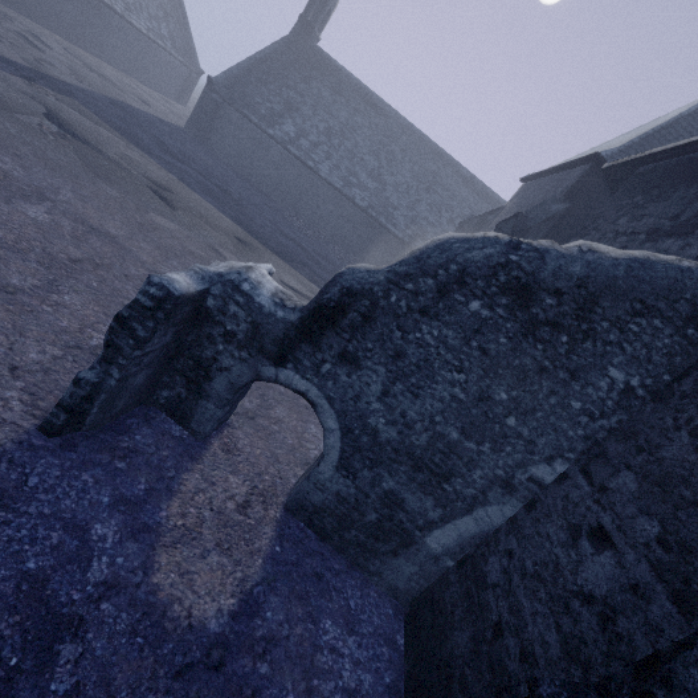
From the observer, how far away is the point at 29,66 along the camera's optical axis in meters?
14.2

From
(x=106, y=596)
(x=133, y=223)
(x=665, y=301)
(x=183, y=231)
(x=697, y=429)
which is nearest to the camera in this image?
(x=106, y=596)

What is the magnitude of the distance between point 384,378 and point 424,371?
41 cm

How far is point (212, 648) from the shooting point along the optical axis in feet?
10.3

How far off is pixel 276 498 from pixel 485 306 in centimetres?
322

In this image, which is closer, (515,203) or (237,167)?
(515,203)

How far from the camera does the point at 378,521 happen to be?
475 cm

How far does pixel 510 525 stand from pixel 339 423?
2.05 m

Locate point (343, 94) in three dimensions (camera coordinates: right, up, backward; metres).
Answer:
(-0.46, 16.94, -29.62)

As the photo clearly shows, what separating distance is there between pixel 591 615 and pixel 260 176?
27931 mm

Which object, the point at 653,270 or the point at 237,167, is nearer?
the point at 653,270

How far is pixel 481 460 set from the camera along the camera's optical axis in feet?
14.5

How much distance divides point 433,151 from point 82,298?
30082mm

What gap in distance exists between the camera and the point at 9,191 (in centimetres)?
679

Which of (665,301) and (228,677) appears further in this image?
(665,301)

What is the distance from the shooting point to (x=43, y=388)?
407 cm

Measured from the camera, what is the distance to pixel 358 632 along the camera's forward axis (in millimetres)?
4181

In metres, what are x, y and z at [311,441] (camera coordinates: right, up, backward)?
(-0.60, -1.48, -6.60)

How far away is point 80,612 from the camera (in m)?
2.75

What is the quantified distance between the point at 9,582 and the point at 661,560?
4.39 metres

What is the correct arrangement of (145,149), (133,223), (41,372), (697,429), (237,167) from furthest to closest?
(237,167) > (145,149) > (133,223) > (41,372) > (697,429)

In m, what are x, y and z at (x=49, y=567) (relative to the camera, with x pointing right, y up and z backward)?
(-2.17, -1.58, -2.85)

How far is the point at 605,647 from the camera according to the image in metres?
2.78
